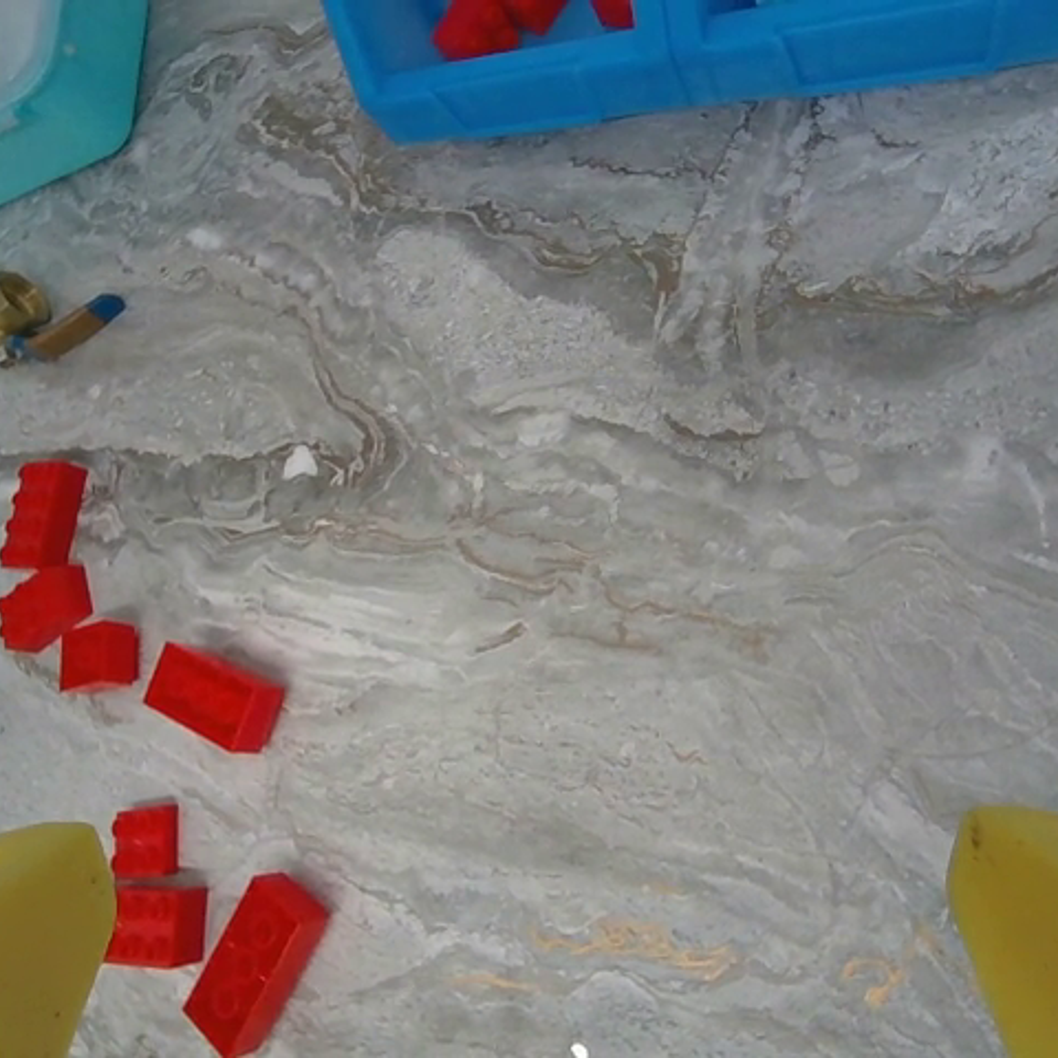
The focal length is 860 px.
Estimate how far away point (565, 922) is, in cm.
31.8
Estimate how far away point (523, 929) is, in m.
0.324
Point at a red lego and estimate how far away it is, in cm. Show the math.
Position in the image: (270, 937)
Opposite edges: (217, 946), (293, 986)
Size in the image = sqrt((293 - 217)^2 + (986 - 946)^2) = 86 px
Actual size: about 3.5 cm
Distance from the camera = focal length * actual size / size in the image = 860 * 3.5 / 86 = 35.0 cm
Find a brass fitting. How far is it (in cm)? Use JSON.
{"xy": [12, 307], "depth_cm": 53.5}
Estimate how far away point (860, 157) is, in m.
0.344
